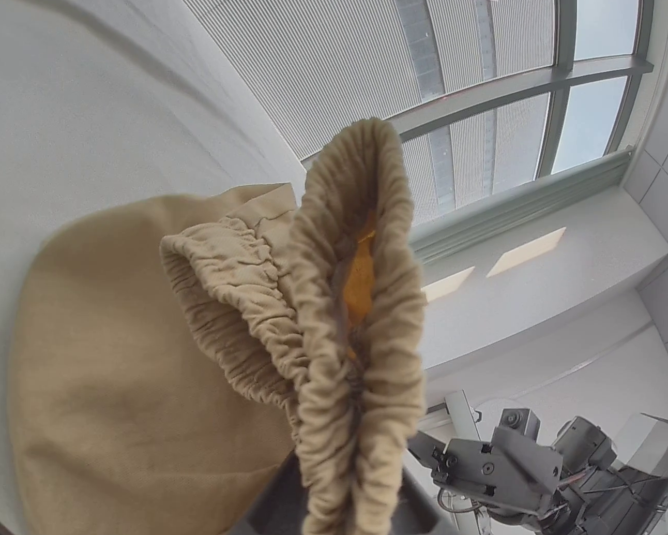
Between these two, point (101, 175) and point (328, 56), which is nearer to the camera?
point (101, 175)

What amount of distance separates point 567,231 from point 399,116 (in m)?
1.702

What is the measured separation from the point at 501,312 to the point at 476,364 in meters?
0.667

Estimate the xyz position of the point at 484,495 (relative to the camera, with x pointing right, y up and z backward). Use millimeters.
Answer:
(117, -173, -145)

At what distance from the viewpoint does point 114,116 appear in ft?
0.773

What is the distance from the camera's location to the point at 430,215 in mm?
1830

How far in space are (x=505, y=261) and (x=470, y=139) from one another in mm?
1026

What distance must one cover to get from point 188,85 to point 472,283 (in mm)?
2068

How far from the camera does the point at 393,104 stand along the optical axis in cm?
125.3

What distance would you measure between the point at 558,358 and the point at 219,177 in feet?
9.545

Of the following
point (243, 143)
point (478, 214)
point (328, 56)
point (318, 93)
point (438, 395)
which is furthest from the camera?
point (438, 395)

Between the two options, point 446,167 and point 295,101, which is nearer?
point 295,101

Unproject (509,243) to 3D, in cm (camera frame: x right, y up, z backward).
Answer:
(141.0, 21.8, -193.1)

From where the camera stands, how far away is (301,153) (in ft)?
4.507

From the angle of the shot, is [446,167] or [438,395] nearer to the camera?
[446,167]

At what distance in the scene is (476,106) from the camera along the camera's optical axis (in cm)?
115.9

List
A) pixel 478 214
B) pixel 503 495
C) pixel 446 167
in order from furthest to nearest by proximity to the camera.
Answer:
pixel 478 214 → pixel 446 167 → pixel 503 495

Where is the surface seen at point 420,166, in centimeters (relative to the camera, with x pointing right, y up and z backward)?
(49.0, 58.7, -146.8)

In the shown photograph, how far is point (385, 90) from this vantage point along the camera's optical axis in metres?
1.179

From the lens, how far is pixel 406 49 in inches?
40.12

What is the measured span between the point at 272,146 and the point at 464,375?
7.857ft

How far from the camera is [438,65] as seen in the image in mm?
1100

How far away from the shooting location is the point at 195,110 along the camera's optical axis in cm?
42.4
